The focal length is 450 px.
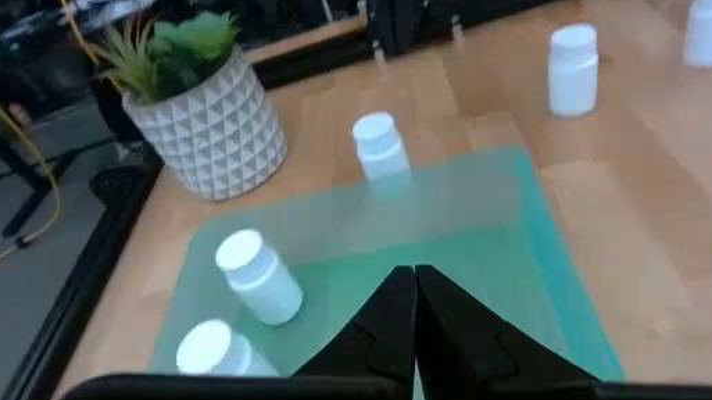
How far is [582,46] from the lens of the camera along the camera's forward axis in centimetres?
36.8

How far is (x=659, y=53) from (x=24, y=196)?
10.266 ft

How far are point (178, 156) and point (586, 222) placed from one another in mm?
371

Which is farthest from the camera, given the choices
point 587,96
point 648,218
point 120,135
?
point 120,135

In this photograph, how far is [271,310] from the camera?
32.9 cm

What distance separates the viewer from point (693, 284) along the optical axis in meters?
0.269

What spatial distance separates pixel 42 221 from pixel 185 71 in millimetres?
2451

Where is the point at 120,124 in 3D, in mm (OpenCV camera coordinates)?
(-1326, -424, 2526)

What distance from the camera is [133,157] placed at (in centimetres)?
57.4

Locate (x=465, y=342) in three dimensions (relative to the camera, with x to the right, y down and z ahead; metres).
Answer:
(0.016, 0.021, 0.067)

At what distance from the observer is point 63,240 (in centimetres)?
212.0

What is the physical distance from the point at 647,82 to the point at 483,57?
0.182 meters

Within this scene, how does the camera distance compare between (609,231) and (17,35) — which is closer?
(609,231)

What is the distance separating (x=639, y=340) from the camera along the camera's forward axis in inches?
10.05

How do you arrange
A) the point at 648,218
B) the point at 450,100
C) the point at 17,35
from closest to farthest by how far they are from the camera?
the point at 648,218 → the point at 450,100 → the point at 17,35

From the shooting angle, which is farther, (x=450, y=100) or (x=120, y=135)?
(x=120, y=135)

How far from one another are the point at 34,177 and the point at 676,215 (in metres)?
3.030

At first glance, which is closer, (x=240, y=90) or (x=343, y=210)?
(x=343, y=210)

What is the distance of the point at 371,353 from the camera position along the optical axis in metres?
0.063

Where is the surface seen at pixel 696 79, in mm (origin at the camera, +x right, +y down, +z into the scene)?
(302, -106, 395)

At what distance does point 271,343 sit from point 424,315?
0.273 m

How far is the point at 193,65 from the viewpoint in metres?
0.411

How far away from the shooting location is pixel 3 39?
180.6 centimetres
